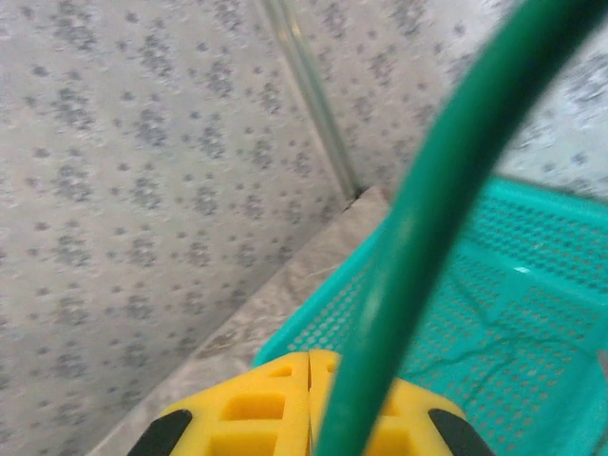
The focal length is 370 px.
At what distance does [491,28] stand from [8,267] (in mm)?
574

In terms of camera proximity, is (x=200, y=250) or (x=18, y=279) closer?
(x=18, y=279)

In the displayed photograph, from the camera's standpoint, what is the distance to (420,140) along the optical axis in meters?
0.511

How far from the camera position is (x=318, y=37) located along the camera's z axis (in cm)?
51.8

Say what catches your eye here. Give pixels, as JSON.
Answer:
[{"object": "green cable", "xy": [427, 218]}]

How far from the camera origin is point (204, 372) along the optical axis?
1.764ft

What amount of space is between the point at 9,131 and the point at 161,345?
1.202 ft

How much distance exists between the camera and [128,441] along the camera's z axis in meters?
0.506

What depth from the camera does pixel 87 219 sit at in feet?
1.525

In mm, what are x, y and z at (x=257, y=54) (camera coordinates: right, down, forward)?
(-68, -249, 528)

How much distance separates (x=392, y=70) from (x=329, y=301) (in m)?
0.295

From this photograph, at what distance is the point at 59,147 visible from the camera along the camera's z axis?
42.1 centimetres

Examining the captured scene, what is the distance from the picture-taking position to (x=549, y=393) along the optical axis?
35.6 cm

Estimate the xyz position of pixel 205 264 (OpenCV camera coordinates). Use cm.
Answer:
(-16.0, 5.8, 59.6)

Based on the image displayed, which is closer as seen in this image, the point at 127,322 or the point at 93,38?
the point at 93,38

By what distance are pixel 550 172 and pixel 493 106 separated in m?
0.436

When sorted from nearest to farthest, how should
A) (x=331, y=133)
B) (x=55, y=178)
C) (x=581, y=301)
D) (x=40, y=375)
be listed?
(x=581, y=301)
(x=55, y=178)
(x=40, y=375)
(x=331, y=133)

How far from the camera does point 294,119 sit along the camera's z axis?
0.605 metres
